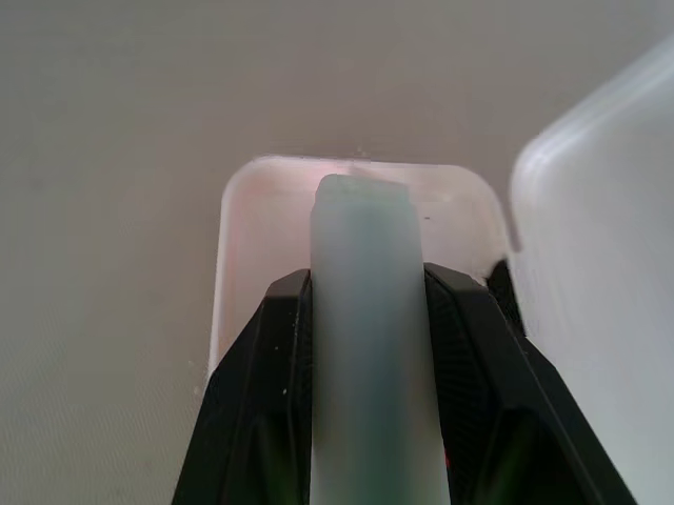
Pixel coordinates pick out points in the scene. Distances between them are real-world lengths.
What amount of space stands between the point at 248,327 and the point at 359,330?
23 mm

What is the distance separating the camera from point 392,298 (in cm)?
8.5

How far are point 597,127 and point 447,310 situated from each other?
0.12m

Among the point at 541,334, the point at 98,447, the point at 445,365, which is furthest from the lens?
the point at 541,334

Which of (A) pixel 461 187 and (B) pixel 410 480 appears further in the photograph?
(A) pixel 461 187

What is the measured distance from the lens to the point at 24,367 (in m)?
0.11

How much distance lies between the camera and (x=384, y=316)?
0.272ft

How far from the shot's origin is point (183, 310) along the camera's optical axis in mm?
121

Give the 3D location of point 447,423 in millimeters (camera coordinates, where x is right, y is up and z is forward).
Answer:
(19, -29, 69)

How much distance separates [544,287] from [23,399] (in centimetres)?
16.2

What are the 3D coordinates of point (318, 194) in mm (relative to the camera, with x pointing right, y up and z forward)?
(-4, 15, 106)

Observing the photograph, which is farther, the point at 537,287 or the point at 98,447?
the point at 537,287

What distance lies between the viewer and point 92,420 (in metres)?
0.11

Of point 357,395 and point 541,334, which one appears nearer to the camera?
point 357,395

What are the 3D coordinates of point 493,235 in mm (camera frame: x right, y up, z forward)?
(58, 6, 149)

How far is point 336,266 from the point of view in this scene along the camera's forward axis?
0.288ft

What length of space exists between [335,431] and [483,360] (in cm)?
3.1

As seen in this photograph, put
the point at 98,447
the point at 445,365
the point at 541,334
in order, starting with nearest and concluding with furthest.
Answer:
1. the point at 445,365
2. the point at 98,447
3. the point at 541,334

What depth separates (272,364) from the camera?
0.06m

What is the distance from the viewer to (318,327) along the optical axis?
83 mm

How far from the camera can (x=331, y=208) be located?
3.76 inches

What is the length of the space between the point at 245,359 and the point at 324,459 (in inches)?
1.03

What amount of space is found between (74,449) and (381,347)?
8.9cm
